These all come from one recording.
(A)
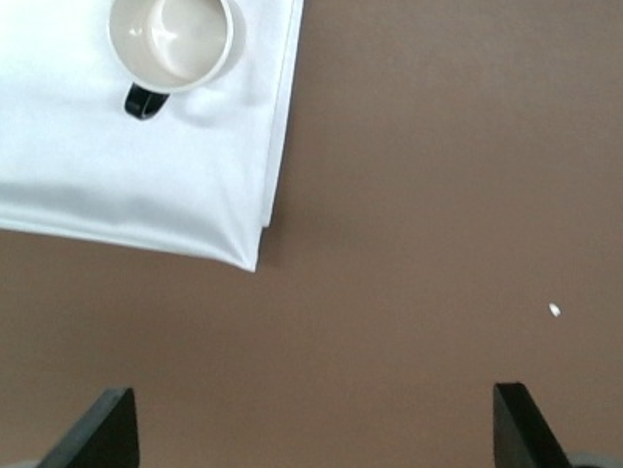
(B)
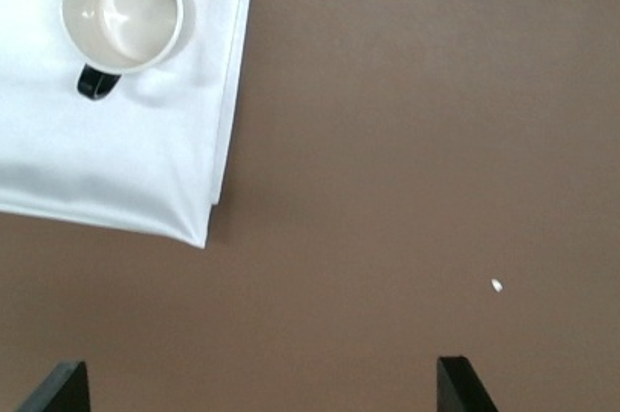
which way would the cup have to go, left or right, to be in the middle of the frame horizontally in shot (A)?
right
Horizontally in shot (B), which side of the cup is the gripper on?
right
